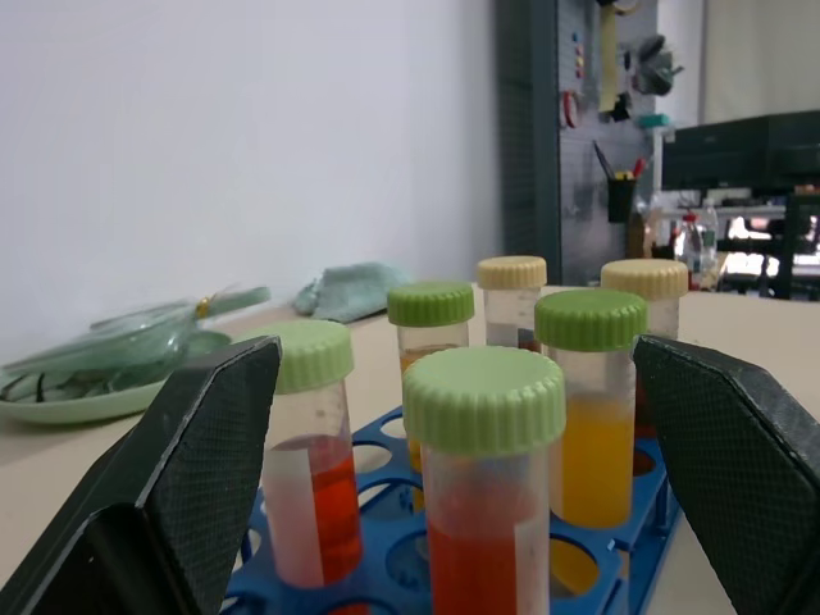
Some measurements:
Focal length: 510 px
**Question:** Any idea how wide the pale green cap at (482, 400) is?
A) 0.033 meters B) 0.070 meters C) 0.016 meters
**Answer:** A

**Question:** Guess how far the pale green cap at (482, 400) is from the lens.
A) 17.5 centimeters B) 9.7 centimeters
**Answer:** B

